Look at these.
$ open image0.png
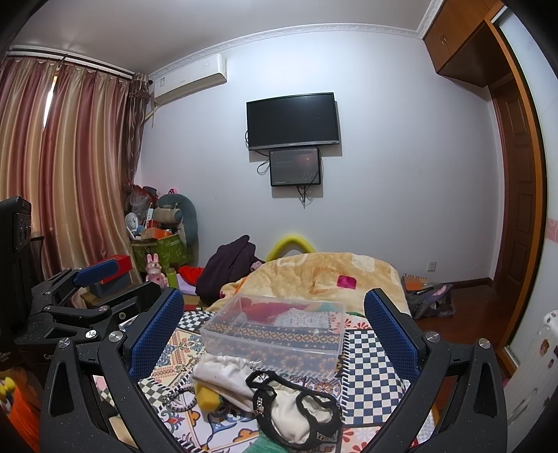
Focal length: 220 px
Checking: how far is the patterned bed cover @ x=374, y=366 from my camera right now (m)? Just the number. 0.30
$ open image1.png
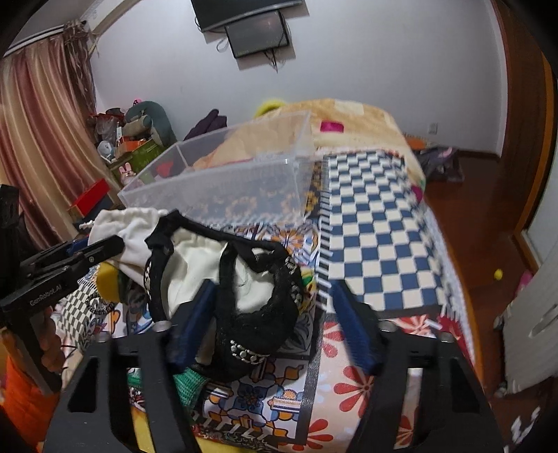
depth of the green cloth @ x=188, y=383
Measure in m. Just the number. 0.10
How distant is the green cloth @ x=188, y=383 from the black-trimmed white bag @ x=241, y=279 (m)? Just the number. 0.08
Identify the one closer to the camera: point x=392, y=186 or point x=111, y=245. point x=111, y=245
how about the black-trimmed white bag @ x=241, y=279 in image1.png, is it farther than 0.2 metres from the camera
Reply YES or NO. NO
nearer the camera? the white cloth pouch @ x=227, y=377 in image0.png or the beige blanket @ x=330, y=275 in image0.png white cloth pouch
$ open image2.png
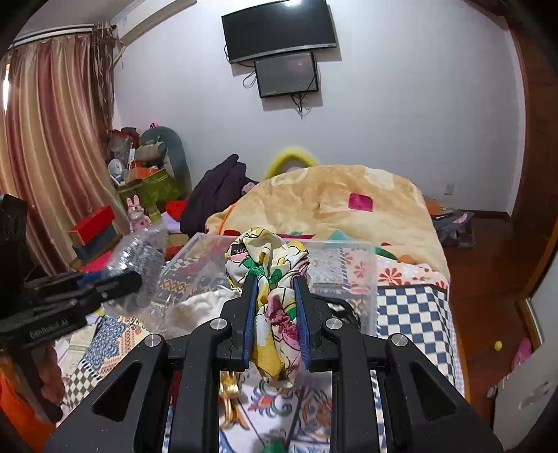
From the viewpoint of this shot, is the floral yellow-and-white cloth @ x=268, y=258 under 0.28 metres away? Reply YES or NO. YES
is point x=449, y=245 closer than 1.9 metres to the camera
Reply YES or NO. YES
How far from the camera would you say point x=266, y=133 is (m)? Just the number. 1.44
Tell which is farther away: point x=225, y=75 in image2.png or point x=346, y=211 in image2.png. point x=225, y=75 in image2.png
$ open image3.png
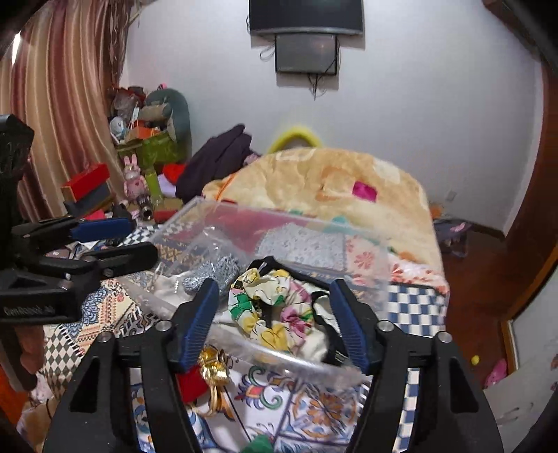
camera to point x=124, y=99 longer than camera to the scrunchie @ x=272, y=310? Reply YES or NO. YES
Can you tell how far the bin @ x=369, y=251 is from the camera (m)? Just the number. 0.23
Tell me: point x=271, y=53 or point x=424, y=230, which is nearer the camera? point x=424, y=230
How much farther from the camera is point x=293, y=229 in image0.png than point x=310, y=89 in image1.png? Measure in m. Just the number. 0.50
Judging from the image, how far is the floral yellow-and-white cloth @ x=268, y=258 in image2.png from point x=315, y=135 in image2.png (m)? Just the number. 1.44
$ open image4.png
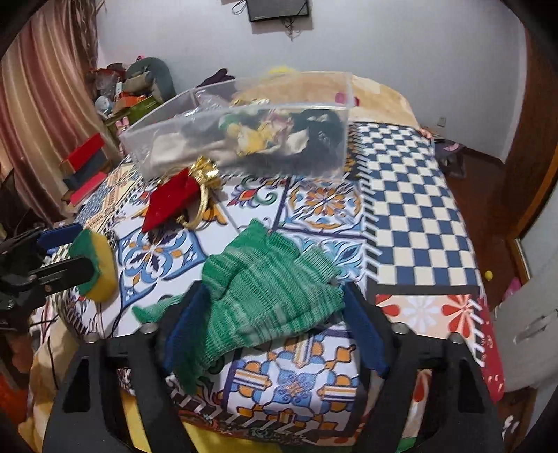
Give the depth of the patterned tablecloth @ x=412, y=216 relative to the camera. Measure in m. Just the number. 0.15
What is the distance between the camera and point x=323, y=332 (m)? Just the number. 0.11
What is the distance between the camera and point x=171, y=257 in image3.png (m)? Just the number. 0.25
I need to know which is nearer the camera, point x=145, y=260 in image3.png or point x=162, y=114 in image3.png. point x=145, y=260 in image3.png
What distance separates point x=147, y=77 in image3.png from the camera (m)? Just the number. 1.32
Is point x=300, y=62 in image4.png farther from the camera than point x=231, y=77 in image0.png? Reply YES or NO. NO
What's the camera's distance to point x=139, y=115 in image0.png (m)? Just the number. 1.77
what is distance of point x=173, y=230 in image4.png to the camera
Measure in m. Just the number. 0.18
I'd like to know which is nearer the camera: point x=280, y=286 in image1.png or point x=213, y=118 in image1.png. point x=280, y=286 in image1.png
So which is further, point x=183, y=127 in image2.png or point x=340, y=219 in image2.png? point x=183, y=127 in image2.png
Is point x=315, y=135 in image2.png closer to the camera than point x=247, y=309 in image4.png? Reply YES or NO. NO
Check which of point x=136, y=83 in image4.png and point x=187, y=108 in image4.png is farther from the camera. point x=136, y=83 in image4.png
